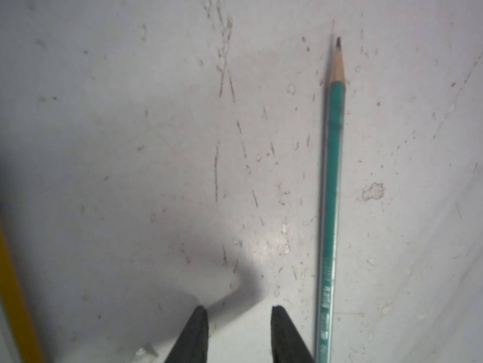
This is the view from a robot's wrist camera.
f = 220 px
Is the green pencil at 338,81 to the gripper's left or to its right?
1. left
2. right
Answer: 2.
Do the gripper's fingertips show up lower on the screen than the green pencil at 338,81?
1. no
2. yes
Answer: 2.
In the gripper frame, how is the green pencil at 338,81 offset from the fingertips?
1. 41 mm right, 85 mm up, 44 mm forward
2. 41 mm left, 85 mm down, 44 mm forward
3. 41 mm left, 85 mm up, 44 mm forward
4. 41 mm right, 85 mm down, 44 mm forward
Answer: 1.
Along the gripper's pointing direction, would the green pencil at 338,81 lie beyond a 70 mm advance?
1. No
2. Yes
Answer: 1.
